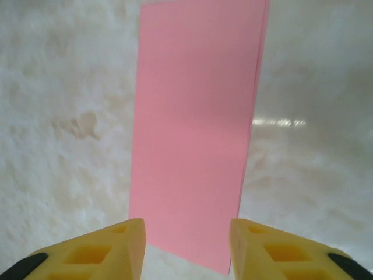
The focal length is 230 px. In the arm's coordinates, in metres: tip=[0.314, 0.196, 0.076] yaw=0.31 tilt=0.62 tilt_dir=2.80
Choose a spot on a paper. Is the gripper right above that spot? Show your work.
Paper: at (195, 135)
Spot straight below the gripper: (238, 187)
Error right in the picture ≈ -0.031 m
Error up in the picture ≈ 0.034 m
Picture right, in the arm's axes = (cos(yaw), sin(yaw)) = (cos(0.31), sin(0.31)) = (0.952, 0.305)
Picture up, in the arm's axes = (-sin(yaw), cos(yaw)) = (-0.305, 0.952)
Move = error right × picture right + error up × picture up = -0.031 × (0.952, 0.305) + 0.034 × (-0.305, 0.952) = (-0.040, 0.023) m
Target = tip + move = (0.314, 0.196) + (-0.040, 0.023) = (0.274, 0.219) m
Distance to move = √((-0.040)² + 0.023²) = 0.046 m
Lined up (within 0.02 m)? 0.046 ≥ 0.02, so no
